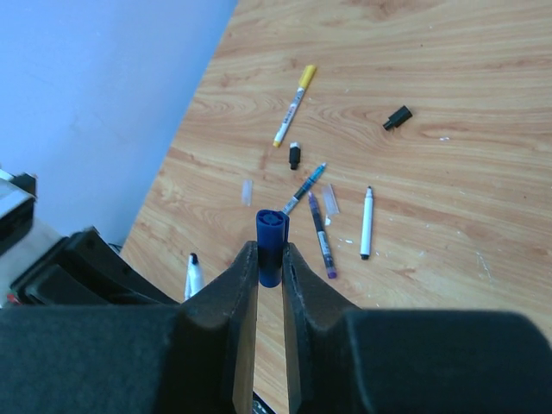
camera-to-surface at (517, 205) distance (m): 0.295
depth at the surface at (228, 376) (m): 0.057
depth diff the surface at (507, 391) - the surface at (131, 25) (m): -0.673
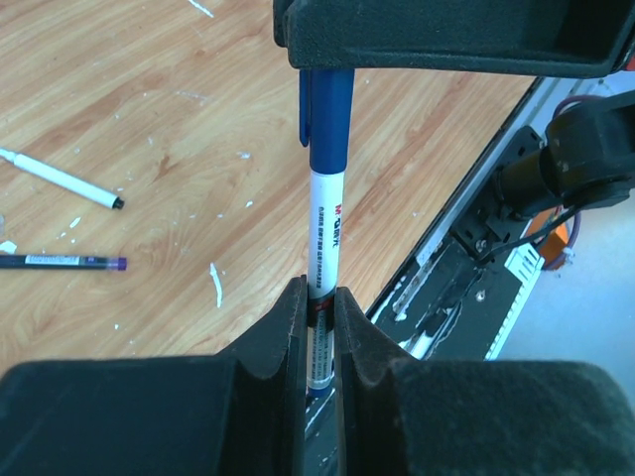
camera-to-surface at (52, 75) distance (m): 0.284
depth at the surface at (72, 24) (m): 0.298
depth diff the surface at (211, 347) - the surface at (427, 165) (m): -0.120
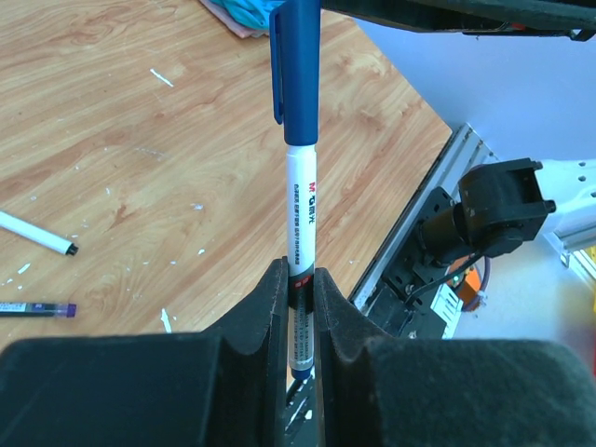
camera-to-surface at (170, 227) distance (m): 0.313
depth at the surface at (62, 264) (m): 0.262
